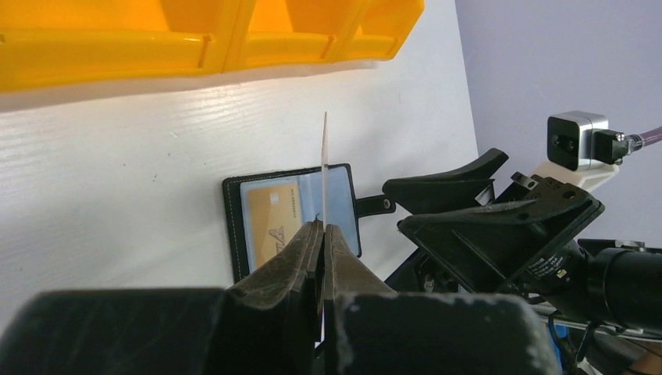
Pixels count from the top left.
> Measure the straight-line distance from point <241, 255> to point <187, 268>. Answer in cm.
4.0 centimeters
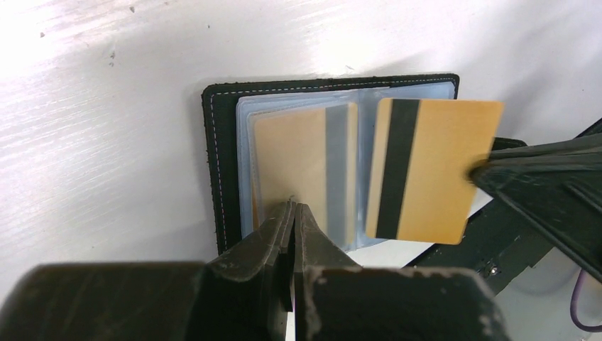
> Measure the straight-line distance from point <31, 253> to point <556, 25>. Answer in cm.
34.3 centimeters
